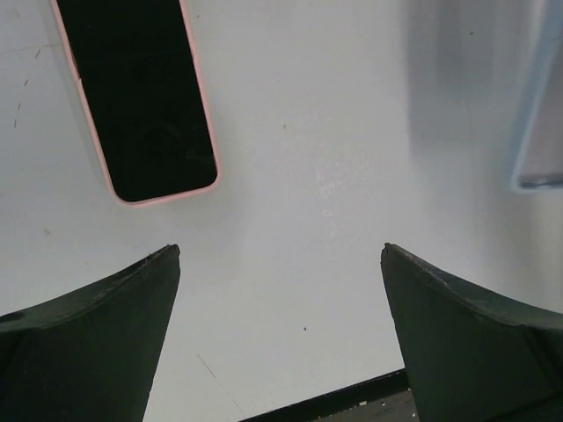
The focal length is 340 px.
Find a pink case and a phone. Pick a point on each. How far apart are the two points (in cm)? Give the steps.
Pink case: at (73, 68), depth ≈ 20.6 cm
Phone: at (132, 54), depth ≈ 21.2 cm
Gap in the image plane ≈ 3.5 cm
Depth gap = 21.2 − 20.6 = 0.6 cm
Straight-line distance = √(gap in the image plane² + depth gap²) = √(3.5² + 0.6²) = 3.6 cm
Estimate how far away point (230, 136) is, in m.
0.244
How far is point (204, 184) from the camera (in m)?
0.236
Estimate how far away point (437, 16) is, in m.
0.260
